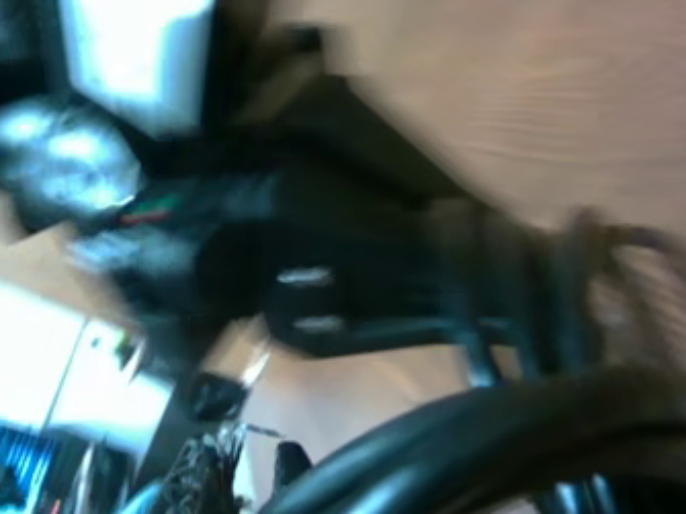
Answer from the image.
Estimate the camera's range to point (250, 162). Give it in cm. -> 16.0
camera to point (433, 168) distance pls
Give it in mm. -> 168
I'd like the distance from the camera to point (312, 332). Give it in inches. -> 7.2
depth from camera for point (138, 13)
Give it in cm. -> 12.3
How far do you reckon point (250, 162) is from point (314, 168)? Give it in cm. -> 1.6
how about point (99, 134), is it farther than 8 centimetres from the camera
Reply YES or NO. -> YES
